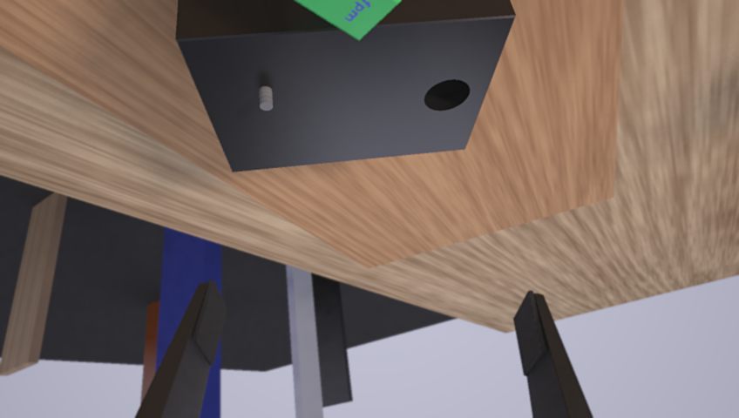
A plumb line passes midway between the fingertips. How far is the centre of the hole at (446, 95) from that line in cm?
4
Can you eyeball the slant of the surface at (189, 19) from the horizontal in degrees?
90
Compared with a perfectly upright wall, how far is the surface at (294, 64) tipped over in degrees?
90
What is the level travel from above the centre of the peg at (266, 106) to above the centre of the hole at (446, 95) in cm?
7
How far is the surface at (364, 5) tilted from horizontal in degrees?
0
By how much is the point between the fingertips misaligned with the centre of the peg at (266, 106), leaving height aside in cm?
3
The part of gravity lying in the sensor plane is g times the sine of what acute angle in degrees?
63
